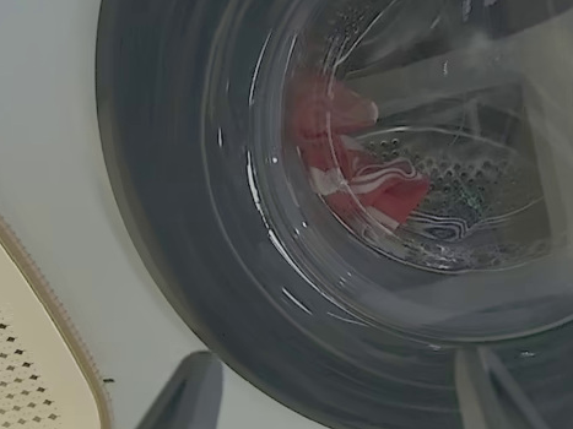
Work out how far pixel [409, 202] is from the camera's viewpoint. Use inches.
~19.2 in

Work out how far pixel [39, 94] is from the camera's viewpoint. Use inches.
~17.6 in

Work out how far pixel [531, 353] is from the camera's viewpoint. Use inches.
~17.0 in

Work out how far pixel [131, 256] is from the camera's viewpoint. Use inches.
~18.8 in

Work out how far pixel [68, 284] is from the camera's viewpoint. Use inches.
~20.0 in

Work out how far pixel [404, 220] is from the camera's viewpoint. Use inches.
~19.5 in

